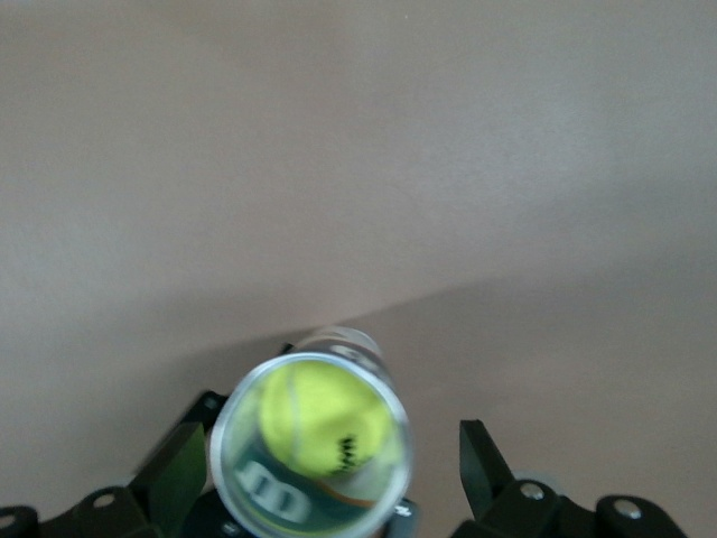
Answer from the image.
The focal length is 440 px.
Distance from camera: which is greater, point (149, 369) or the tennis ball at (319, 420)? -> point (149, 369)
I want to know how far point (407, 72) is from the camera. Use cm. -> 35.6
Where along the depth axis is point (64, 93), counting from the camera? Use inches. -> 13.5
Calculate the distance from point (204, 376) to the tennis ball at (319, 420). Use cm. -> 20.7
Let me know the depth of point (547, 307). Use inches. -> 15.0
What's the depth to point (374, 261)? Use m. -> 0.369
